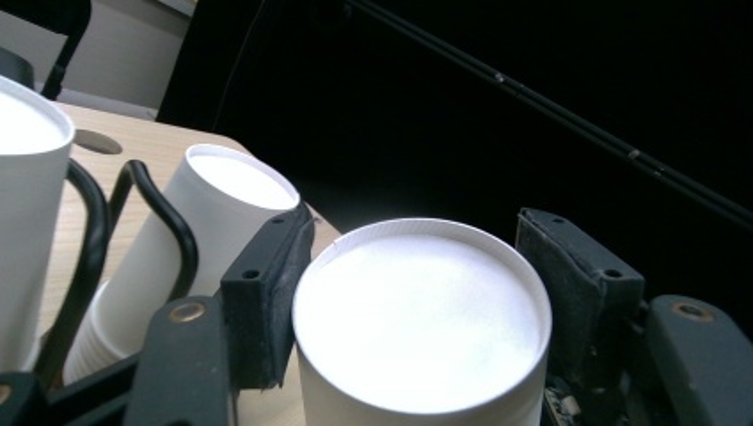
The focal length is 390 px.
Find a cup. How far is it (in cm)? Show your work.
Position in the image: (421, 311)
Opposite edges: (293, 322), (551, 322)
Size in the image = 551 − 293 = 258 px
Actual size ≈ 5.2 cm
Distance = focal length × actual size / size in the image = 390 × 5.2 / 258 = 7.9 cm
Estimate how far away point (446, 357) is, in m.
0.07
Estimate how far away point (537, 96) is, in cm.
105.5
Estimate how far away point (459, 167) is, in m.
1.16
